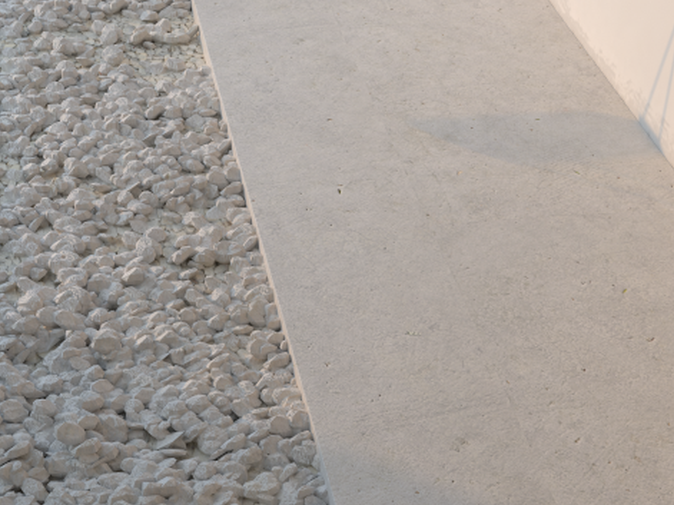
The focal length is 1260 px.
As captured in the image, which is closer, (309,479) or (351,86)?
(309,479)

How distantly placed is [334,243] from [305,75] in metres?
0.81

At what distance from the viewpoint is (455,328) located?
8.79 feet

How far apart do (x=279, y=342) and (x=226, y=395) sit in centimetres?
21

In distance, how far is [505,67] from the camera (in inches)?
144

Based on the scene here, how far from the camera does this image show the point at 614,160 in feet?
10.8

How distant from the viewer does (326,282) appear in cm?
279

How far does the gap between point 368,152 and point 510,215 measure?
418 millimetres

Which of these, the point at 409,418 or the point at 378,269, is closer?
the point at 409,418

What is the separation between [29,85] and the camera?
3.49 m

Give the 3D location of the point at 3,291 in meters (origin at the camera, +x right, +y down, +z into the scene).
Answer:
(-0.73, 0.08, 2.76)

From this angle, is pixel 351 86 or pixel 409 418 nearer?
pixel 409 418

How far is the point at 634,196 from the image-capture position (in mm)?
3154

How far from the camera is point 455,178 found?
317cm

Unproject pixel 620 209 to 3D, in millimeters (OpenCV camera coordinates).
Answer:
(676, -97, 3104)

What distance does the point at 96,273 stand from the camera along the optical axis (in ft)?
9.17

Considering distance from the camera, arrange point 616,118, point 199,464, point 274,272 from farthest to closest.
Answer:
point 616,118
point 274,272
point 199,464

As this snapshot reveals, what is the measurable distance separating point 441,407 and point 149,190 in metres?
1.04

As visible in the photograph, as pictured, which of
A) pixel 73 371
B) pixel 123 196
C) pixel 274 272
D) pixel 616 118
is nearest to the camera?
pixel 73 371

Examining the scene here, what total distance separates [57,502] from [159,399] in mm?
327

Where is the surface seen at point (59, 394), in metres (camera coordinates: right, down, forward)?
(-0.55, 0.28, 2.48)

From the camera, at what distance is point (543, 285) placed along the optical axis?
2828mm

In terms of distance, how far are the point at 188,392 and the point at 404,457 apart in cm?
45
